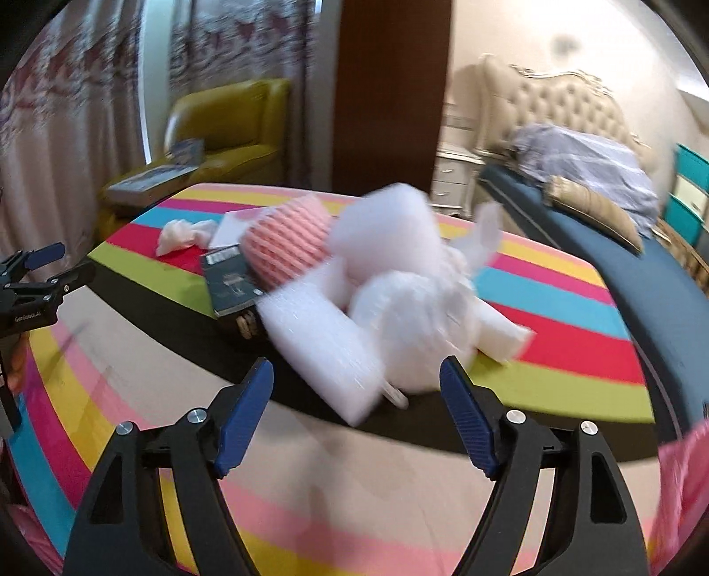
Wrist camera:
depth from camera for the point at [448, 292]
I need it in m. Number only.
0.142
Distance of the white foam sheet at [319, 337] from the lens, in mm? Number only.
139
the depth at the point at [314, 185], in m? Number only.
1.625
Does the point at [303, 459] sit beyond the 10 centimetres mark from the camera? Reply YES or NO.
YES
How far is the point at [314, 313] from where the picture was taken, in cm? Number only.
14.9
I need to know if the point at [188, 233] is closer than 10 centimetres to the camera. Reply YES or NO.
NO
